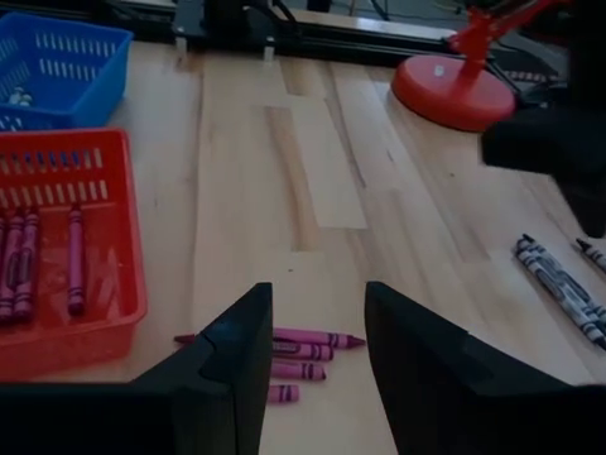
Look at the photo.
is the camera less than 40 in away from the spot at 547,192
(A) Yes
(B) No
A
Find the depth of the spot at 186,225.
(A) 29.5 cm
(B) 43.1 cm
A
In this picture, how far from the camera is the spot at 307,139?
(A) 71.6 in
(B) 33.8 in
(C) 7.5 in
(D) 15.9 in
D
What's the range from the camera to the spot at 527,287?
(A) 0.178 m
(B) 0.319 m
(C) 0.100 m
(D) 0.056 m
B
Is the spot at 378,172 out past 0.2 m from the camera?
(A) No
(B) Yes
B
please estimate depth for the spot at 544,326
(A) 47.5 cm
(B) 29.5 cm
B
